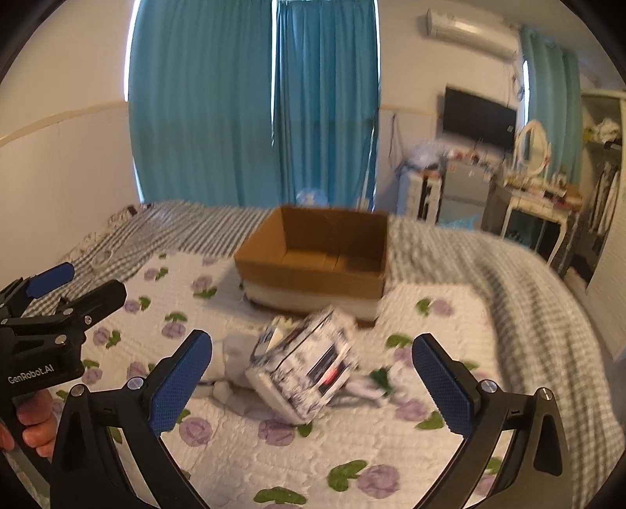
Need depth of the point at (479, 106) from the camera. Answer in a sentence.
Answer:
Looking through the camera, the point at (479, 106) is about 1.3 metres away.
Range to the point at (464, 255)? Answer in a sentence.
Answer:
The z-distance from the camera to the point at (464, 255) is 0.5 metres.
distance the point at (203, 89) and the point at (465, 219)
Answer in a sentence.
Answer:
The point at (465, 219) lies at a distance from the point at (203, 89) of about 2.0 metres.
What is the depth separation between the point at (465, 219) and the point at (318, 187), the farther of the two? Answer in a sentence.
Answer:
Behind the point at (465, 219), at a greater camera distance, sits the point at (318, 187), by 0.7 metres.
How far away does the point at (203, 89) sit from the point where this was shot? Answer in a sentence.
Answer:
From the lens, the point at (203, 89) is about 1.0 metres away.
